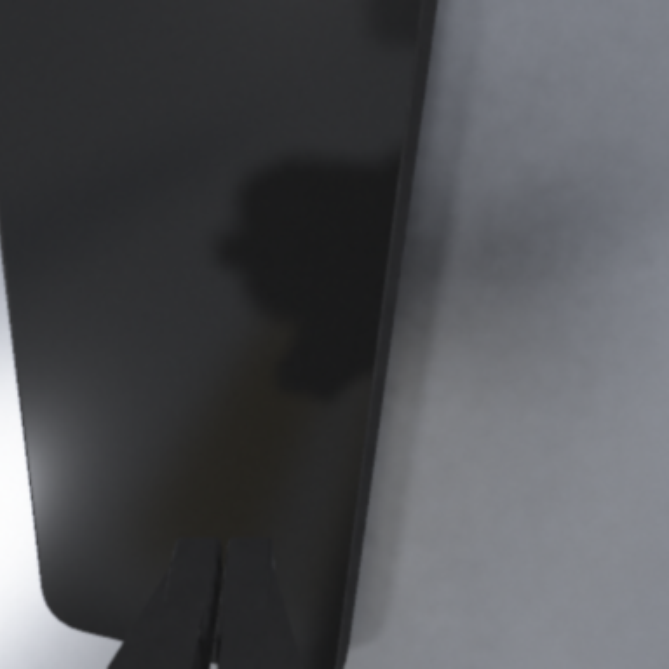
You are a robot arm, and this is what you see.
Right now, the spot at (x=331, y=466) is 3.0 centimeters from the gripper tips.
Right now, the phone is 4.4 centimeters from the gripper tips.
Right now, the spot at (x=103, y=474) is 4.6 centimeters from the gripper tips.
Right now, the spot at (x=82, y=246) is 5.7 centimeters from the gripper tips.
